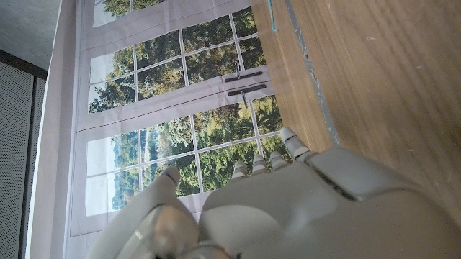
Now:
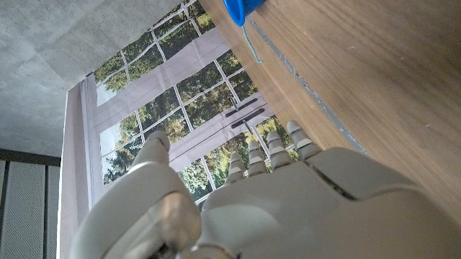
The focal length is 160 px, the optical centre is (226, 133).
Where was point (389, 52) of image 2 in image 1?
[408, 55]
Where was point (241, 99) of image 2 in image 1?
[246, 68]
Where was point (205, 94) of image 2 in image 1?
[210, 50]
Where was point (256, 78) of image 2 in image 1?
[267, 50]
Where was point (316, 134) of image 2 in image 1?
[306, 126]
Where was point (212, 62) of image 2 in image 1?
[227, 16]
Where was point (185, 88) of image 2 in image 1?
[191, 36]
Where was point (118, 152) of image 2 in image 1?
[108, 84]
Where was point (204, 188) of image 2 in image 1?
[186, 145]
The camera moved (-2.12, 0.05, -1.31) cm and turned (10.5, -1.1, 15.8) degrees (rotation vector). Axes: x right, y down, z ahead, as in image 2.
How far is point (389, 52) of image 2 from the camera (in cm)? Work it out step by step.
In image 1: (408, 55)
Lens distortion: small, but non-square pixels can throw off triangulation
Estimated depth ≈ 12.5 cm
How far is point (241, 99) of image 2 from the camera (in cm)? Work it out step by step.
In image 1: (246, 68)
Lens distortion: small, but non-square pixels can throw off triangulation
Estimated depth ≈ 58.5 cm
